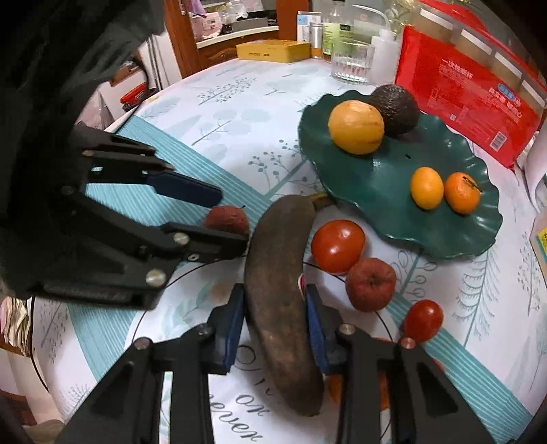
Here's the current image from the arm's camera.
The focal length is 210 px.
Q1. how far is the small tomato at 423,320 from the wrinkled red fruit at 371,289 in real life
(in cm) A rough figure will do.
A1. Approximately 4 cm.

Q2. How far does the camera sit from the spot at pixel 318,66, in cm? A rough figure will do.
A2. Looks like 35 cm.

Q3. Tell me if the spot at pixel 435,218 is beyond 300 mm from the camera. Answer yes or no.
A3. No.

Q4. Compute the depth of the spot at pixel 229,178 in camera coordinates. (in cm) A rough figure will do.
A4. About 18 cm.

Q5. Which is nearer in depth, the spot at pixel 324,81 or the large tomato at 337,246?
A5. The large tomato at 337,246 is closest.

